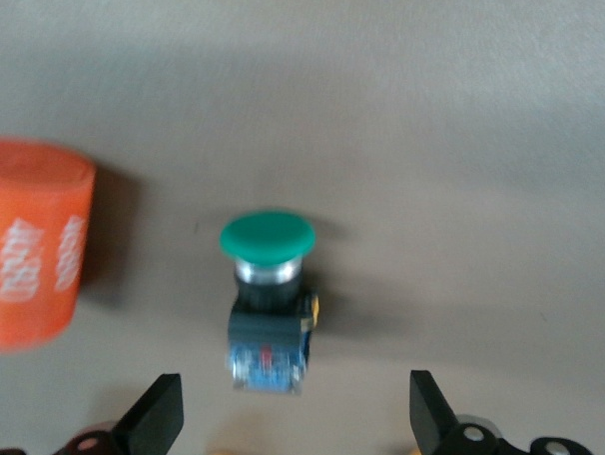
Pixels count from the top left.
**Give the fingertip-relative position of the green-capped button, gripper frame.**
1.3 centimetres to the left, 6.0 centimetres up and 0.0 centimetres back

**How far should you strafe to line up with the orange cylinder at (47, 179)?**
9.9 centimetres to the left

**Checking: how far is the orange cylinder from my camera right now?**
15.2 centimetres

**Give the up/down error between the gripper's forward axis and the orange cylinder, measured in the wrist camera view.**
8.5 centimetres up

